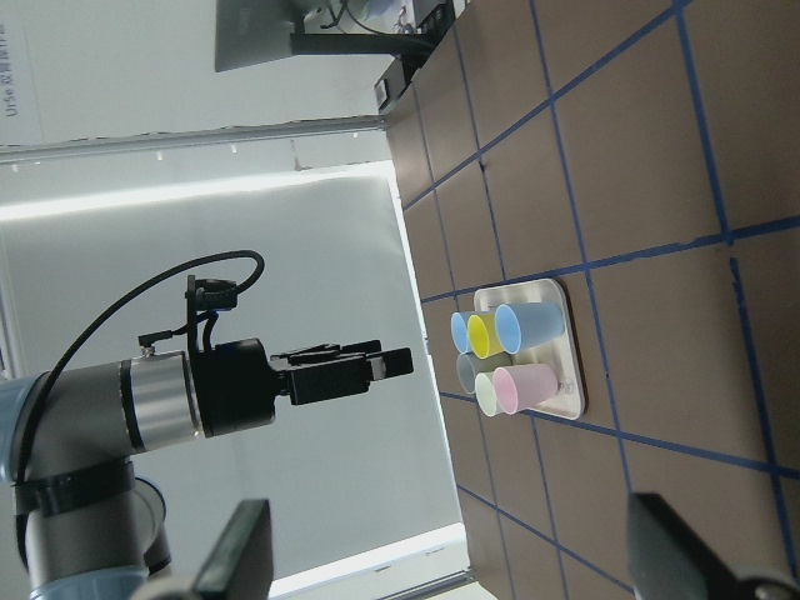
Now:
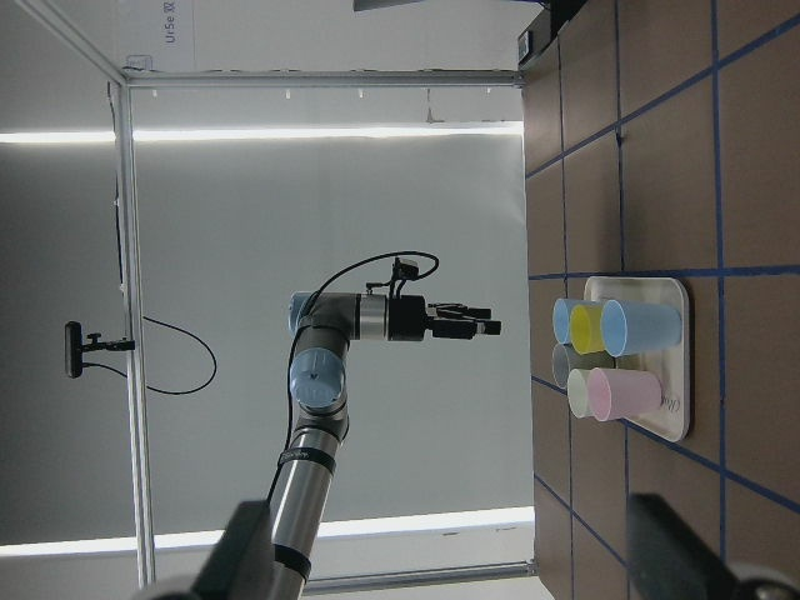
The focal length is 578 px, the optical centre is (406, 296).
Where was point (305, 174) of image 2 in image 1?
[178, 235]
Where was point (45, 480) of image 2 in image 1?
out of view
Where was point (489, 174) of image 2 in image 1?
[363, 212]
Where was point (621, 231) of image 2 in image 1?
[498, 246]
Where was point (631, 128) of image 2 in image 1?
[491, 155]
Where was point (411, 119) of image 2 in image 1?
[279, 169]
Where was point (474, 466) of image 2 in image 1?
[394, 497]
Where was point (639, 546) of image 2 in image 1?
on the gripper
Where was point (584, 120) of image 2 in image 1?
[448, 153]
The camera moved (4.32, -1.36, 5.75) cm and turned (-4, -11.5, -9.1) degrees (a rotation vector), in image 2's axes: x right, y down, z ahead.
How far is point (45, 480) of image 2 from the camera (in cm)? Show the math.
Match in image 1: out of view, so can't triangulate
Depth by eye ≈ 245.9 cm
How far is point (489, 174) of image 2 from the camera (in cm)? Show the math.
Match in image 1: (363, 212)
Lens distortion: small
Without the rotation = (363, 212) rotated by (4, 11.5, 9.1) degrees = (497, 173)
Disparity in x = 497 − 489 = 8 px, too small to triangulate
Depth by eye ≈ 258.5 cm
